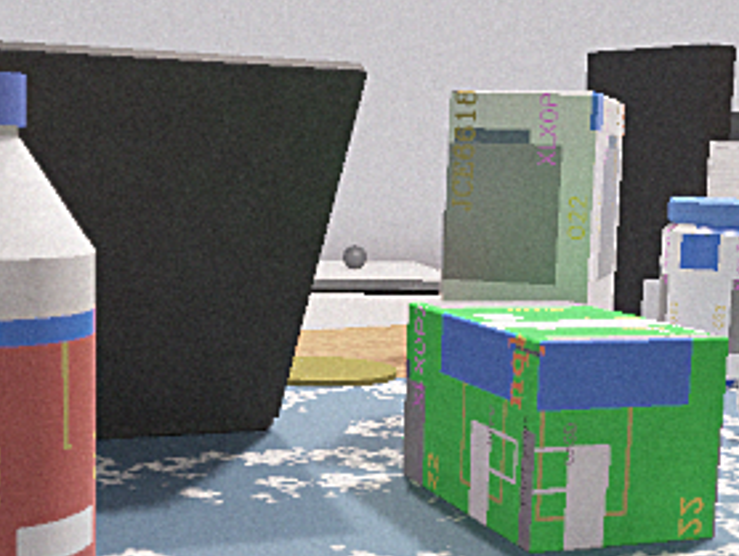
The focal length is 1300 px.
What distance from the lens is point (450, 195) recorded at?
585mm

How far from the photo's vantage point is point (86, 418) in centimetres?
33.9

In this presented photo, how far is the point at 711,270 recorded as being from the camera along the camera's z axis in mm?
773

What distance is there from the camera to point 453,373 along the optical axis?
0.490 meters

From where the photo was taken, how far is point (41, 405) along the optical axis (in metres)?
0.322

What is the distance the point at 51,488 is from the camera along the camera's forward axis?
0.326 m

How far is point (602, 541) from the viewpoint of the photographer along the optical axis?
0.441 metres

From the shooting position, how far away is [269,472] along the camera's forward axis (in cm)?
53.6

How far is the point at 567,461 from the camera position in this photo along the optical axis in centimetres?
43.3

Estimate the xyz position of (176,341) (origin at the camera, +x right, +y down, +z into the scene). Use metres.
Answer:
(-0.084, 0.028, 0.567)
